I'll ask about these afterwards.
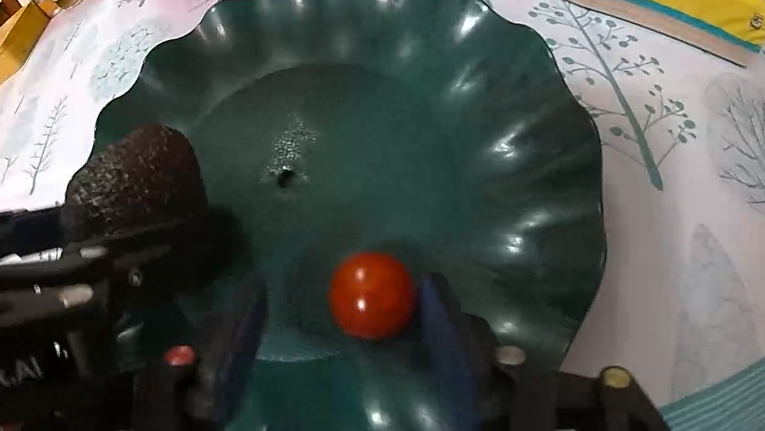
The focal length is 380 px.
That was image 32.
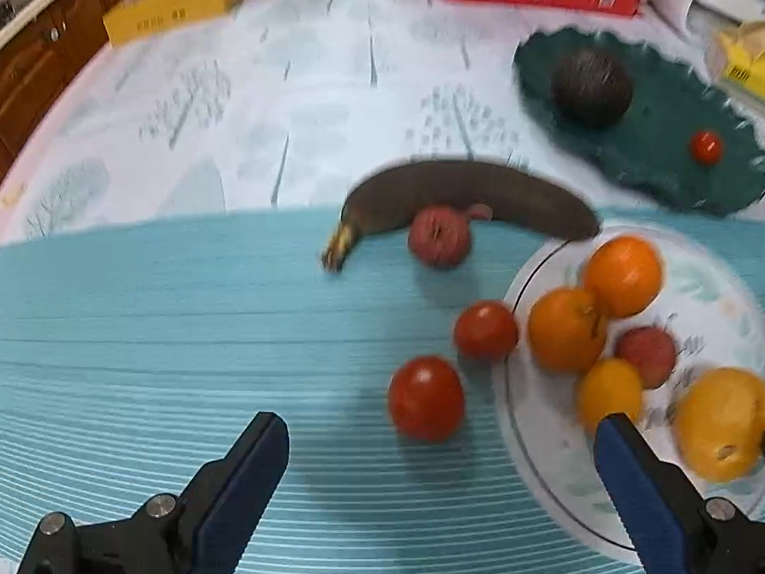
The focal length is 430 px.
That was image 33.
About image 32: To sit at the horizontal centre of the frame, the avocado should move right.
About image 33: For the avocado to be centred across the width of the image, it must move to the left.
